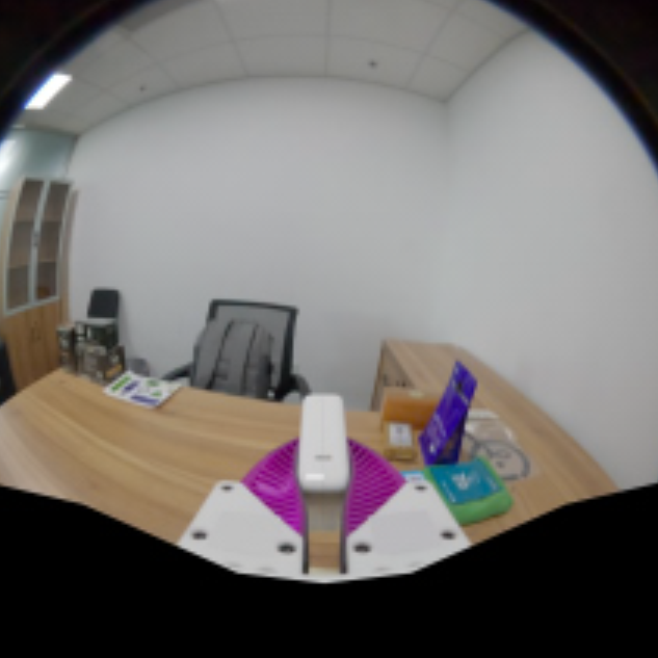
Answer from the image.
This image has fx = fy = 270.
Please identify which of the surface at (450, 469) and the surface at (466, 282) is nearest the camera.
The surface at (450, 469).
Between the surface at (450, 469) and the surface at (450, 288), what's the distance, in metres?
1.34 m.
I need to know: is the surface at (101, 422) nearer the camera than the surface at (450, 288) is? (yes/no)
Yes.
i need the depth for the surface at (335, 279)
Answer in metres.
1.65 m.
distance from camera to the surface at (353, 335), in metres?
1.73 m.
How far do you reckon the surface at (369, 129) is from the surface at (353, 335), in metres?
1.40 m.
